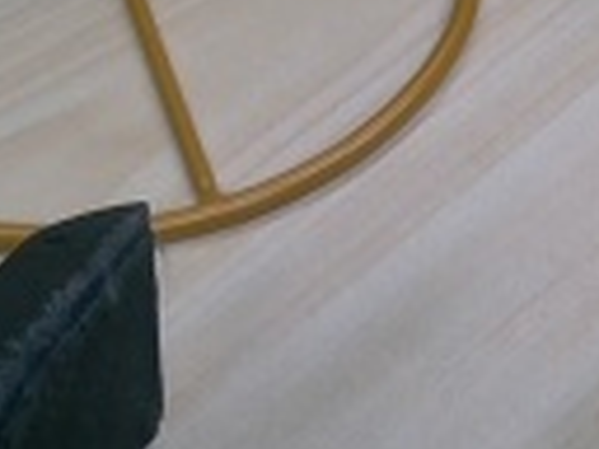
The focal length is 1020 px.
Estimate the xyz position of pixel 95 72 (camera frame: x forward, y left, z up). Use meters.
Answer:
(0.215, 0.041, 0.031)

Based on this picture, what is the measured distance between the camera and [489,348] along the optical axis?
170 millimetres

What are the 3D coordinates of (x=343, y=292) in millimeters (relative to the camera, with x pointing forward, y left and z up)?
(179, -8, -12)

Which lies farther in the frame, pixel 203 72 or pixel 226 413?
pixel 203 72

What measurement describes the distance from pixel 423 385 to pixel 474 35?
85 mm

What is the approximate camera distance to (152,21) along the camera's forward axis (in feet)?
0.73

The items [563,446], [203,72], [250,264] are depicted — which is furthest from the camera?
[203,72]

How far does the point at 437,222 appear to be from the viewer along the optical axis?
0.19 meters

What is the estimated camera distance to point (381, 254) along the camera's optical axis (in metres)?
0.18

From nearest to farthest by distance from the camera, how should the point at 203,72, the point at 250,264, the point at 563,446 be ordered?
1. the point at 563,446
2. the point at 250,264
3. the point at 203,72

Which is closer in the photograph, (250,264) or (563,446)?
(563,446)

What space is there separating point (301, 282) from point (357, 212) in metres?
0.02

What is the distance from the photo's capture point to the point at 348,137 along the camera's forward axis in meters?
0.20

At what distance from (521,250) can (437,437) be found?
0.04 m

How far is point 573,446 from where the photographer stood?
6.21 inches

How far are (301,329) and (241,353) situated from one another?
0.01 m

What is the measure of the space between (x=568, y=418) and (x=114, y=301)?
9.5 centimetres

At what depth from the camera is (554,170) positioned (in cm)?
19.1

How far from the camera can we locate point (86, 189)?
7.74 inches

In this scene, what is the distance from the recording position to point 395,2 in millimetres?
222

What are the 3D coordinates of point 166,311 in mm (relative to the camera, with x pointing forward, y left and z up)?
(179, 22, -15)

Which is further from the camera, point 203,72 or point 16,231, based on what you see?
point 203,72

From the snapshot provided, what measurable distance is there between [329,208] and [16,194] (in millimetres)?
59
